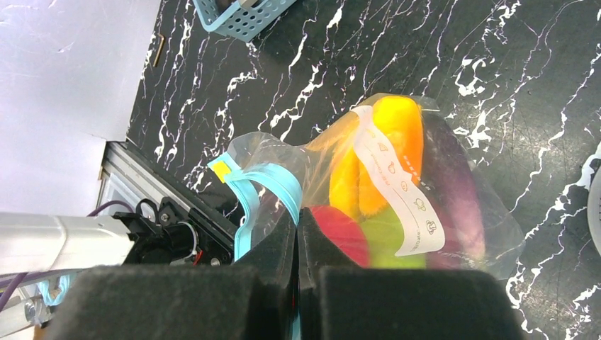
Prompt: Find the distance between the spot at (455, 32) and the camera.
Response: about 13.2 in

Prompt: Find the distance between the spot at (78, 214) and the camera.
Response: about 28.1 in

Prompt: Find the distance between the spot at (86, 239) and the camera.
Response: about 14.7 in

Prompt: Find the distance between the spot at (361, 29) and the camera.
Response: about 15.3 in

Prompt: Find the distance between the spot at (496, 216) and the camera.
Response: about 12.5 in

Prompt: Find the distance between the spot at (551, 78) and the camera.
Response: about 11.6 in

